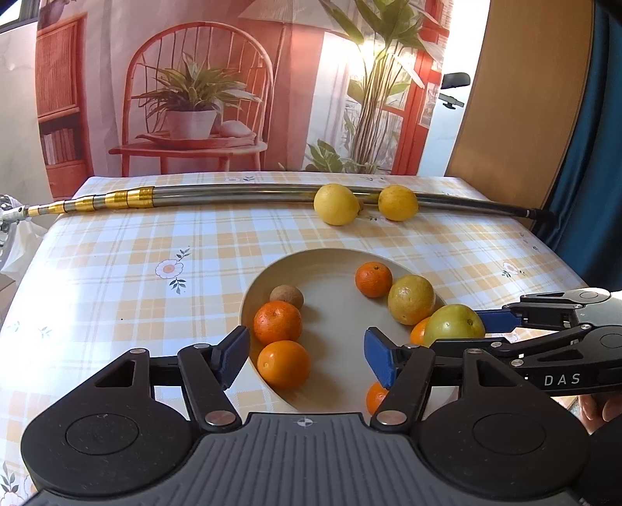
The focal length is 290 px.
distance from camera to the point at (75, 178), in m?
0.671 m
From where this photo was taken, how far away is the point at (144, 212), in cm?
36.6 cm
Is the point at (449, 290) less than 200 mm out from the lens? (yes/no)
no
